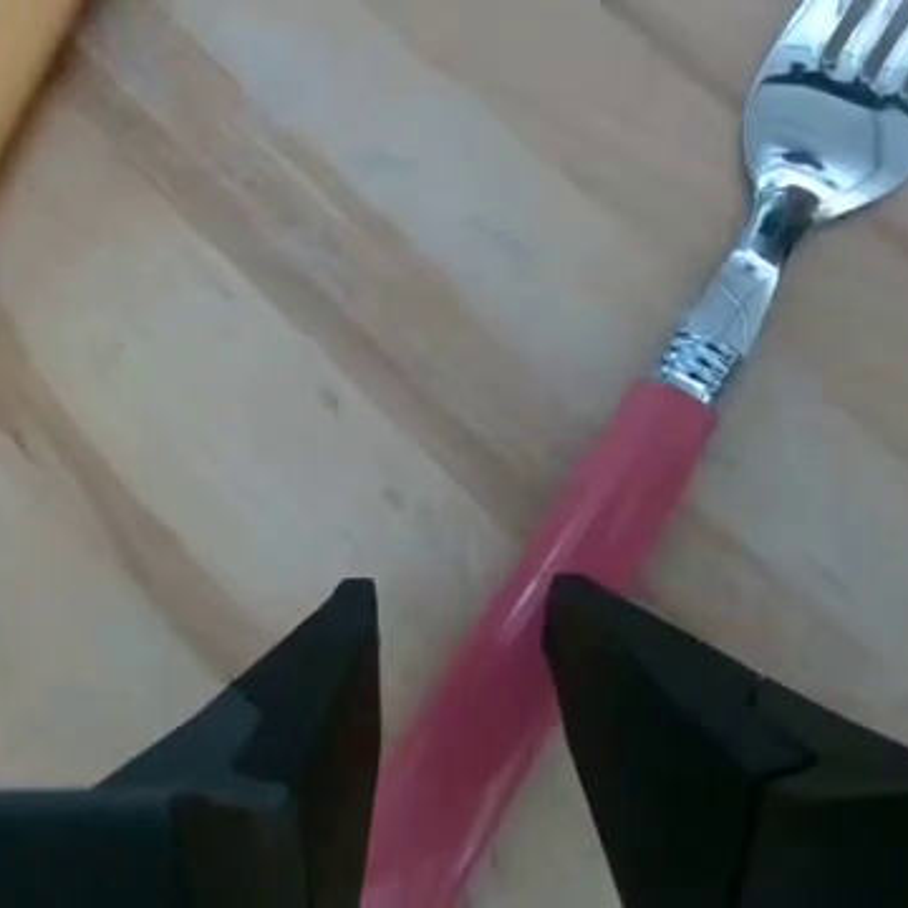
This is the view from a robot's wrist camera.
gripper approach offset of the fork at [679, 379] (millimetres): 11
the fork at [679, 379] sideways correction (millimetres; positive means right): 30
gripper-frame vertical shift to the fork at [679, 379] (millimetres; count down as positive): -28
